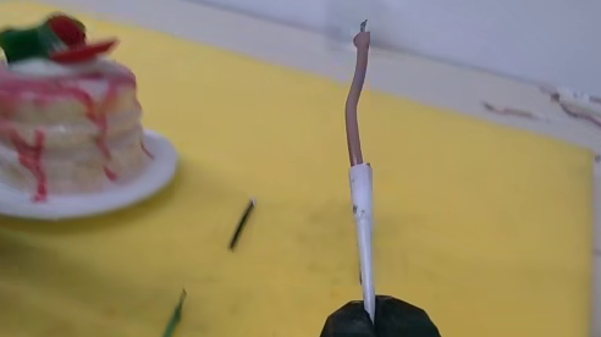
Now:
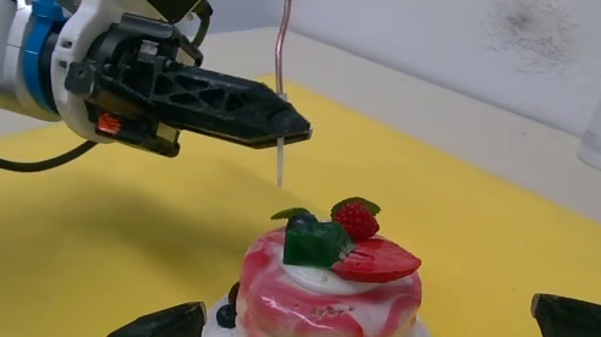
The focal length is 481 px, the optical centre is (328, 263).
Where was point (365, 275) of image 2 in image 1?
[76, 53]
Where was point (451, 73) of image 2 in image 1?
out of view
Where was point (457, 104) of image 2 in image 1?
[218, 18]
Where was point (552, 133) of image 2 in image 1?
[302, 30]
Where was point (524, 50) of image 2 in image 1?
out of view
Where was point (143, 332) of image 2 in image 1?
on the gripper
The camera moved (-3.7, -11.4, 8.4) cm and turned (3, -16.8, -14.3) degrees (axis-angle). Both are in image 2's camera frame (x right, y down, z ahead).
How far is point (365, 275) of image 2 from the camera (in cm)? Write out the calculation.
Match in image 1: (76, 53)
Lens distortion: small
Without the rotation = (76, 53) rotated by (-3, 16.8, 14.3) degrees = (286, 65)
Parallax in y = 65 − 275 = -210 px
Pixels from centre = 65 − 263 = -198 px
Depth = (focal length × move down − pixels from centre × move ahead) / parallax = (481 × (-11.4) − (-198) × 8.4) / (-210) = (-5483.4 − (-1663.2)) / (-210) = -3820.2 / (-210) = 18.2 cm
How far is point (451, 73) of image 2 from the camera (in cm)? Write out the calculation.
Match in image 1: out of view, so can't triangulate
Estimated depth ≈ 70.5 cm
